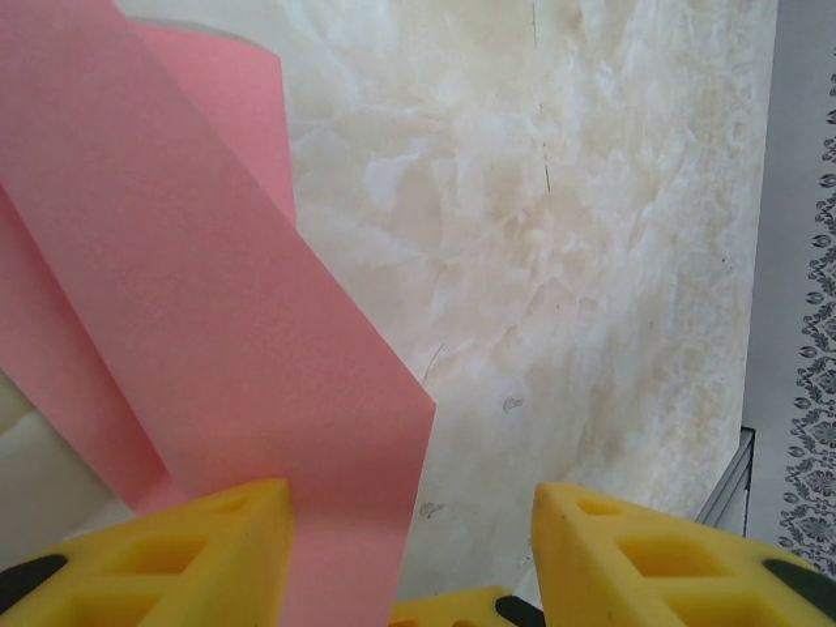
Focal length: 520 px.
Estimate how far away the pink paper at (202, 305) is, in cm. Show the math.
True size ≈ 4.1 cm
Endpoints: (112, 374), (297, 234)
Size in pixels = √((297 - 112)² + (374 - 234)²) = 232 px
Distance = focal length × true size / size in pixels = 520 × 4.1 / 232 = 9.2 cm
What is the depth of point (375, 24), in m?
0.130
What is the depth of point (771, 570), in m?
0.061
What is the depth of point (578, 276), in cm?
22.7
